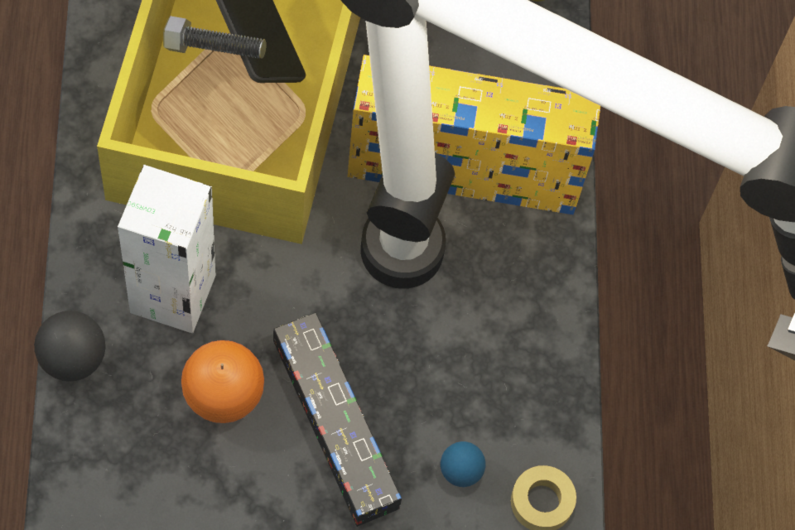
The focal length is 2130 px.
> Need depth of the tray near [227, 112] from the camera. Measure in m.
It's roughly 2.12 m from the lens.
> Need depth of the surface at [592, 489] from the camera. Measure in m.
It's roughly 2.02 m from the lens.
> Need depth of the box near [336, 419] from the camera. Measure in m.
It's roughly 2.00 m from the lens.
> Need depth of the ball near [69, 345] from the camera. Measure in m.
It's roughly 1.98 m from the lens.
